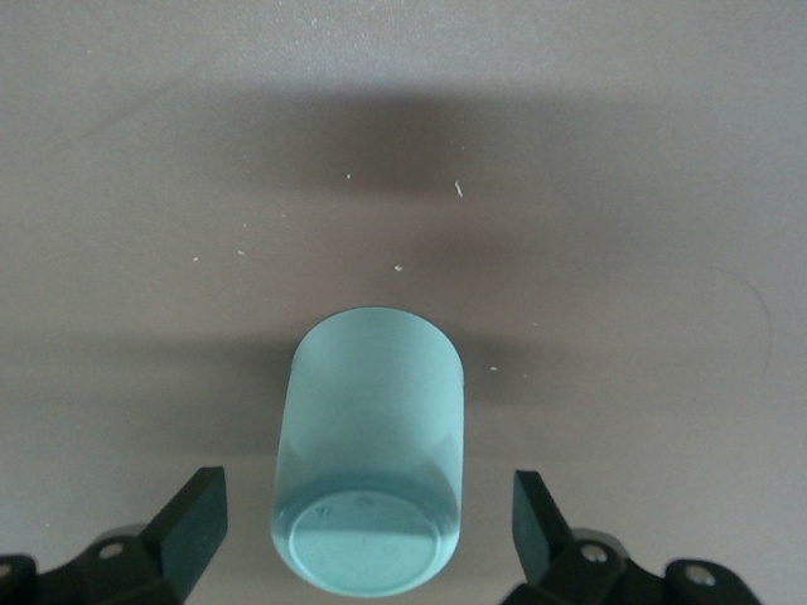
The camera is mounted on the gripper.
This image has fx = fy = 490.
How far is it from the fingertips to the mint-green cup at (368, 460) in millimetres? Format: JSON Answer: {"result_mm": 36}
